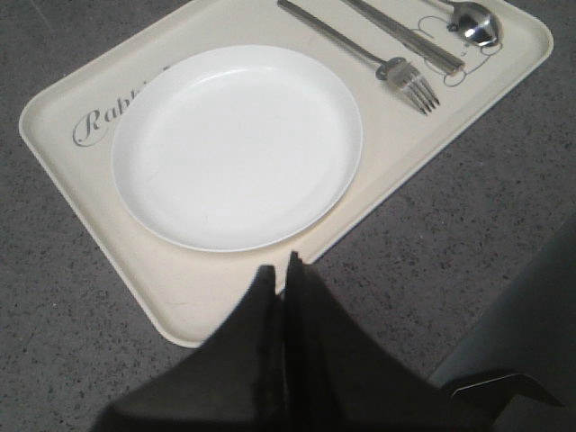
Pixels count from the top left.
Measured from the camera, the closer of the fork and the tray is the tray.
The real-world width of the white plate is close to one hundred eighty-four millimetres.
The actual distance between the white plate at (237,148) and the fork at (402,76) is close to one hundred forty-one millimetres.
